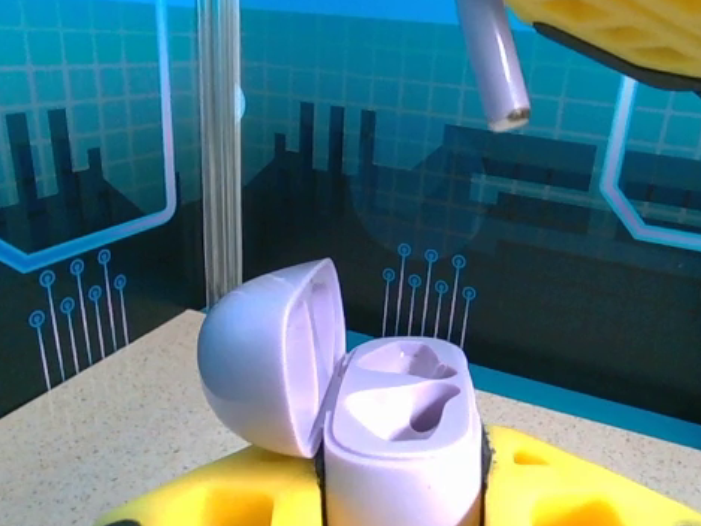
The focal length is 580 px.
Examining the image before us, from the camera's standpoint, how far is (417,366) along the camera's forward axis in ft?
0.284

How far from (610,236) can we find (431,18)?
31.8cm

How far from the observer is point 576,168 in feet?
2.045

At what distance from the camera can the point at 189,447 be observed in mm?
582

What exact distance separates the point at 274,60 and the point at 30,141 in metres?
0.303

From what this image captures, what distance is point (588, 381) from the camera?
0.694 m

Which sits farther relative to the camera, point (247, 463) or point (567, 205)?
point (567, 205)

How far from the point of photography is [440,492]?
6.7 cm

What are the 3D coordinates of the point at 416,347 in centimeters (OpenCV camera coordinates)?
(1.0, 1.3, 8.8)

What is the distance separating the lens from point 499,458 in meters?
0.080

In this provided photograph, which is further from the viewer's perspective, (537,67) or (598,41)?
(537,67)

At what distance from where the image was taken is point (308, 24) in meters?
0.710

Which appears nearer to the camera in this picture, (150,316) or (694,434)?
(694,434)

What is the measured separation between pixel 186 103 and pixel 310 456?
750mm

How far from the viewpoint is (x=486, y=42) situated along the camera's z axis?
0.073 meters

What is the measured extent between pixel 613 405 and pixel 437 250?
11.18 inches

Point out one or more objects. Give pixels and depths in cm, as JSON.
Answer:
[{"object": "lilac charging case", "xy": [398, 490], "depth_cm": 6.6}, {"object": "lilac earbud", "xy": [490, 41], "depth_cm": 7.3}]

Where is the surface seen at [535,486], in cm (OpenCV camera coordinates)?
(2.3, 2.8, 7.1)
